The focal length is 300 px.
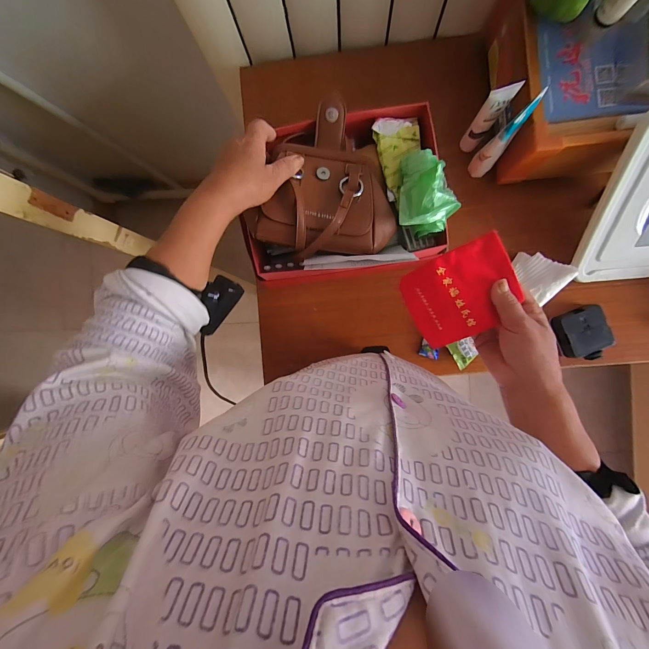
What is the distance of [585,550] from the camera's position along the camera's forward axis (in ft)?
0.585

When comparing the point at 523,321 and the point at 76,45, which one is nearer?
the point at 523,321

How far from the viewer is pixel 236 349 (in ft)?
4.134

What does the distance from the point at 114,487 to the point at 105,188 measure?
1415 mm

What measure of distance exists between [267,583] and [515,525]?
14.1 centimetres

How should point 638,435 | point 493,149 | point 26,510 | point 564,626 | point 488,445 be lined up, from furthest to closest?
point 638,435 → point 493,149 → point 488,445 → point 26,510 → point 564,626

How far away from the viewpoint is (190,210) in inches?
11.67

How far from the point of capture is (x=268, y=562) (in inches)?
5.53

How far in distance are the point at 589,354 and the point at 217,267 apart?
3.583 feet

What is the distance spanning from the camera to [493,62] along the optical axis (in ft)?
1.631

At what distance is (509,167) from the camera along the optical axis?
0.470 m

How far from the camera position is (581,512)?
0.201 m

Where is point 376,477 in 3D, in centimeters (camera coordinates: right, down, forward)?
(3.2, 9.5, 18.6)

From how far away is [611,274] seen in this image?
1.627 feet

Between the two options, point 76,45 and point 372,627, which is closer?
point 372,627

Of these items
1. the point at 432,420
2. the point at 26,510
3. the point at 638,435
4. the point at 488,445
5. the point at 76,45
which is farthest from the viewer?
the point at 638,435

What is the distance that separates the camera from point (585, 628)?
138 mm

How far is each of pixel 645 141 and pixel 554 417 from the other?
1.236 ft

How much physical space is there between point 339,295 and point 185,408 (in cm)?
30.8

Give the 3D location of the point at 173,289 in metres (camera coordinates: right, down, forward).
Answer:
(-0.147, -0.034, 0.291)

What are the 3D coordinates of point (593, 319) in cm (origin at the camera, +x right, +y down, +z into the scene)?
(42.9, -0.8, 47.8)

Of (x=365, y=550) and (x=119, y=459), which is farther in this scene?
(x=119, y=459)

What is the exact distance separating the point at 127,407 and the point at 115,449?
40 mm
